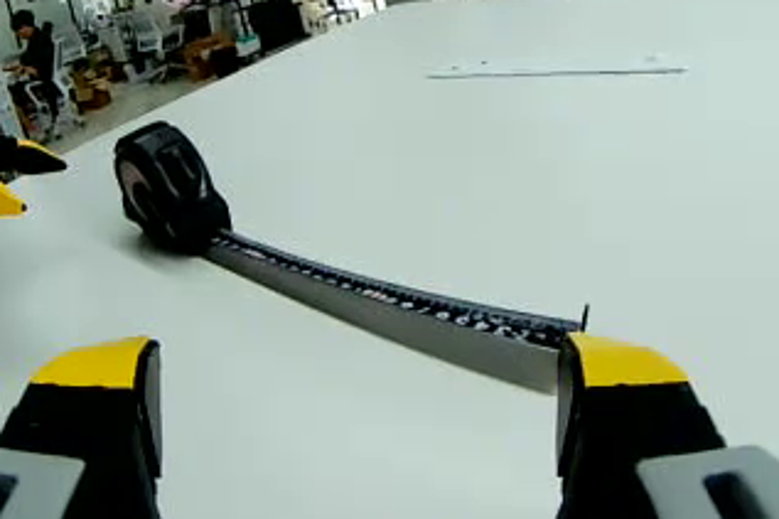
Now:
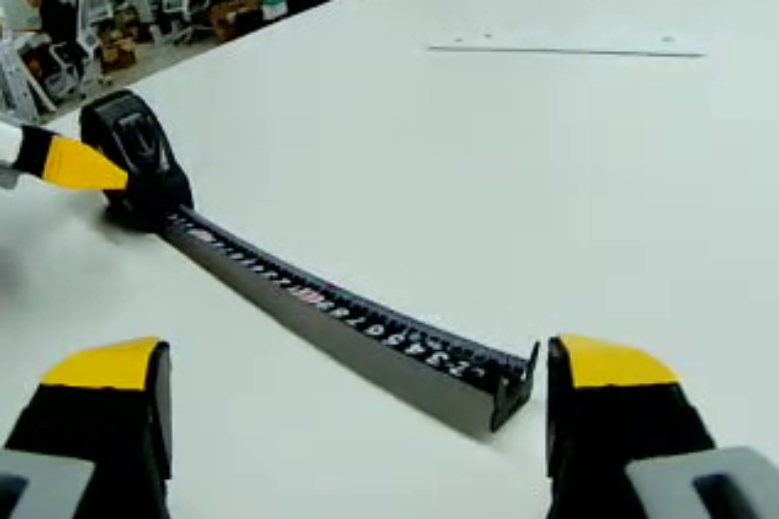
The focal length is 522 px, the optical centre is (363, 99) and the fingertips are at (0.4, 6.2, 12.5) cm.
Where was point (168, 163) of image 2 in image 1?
[207, 190]
